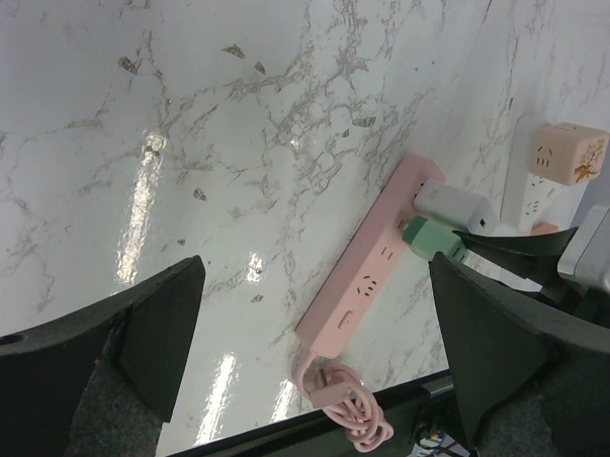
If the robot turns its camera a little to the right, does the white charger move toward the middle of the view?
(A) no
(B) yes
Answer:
B
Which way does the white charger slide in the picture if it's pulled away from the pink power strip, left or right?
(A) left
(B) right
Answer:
B
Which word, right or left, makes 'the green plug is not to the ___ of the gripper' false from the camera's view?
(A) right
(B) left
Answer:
A
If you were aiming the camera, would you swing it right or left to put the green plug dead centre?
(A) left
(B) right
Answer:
B
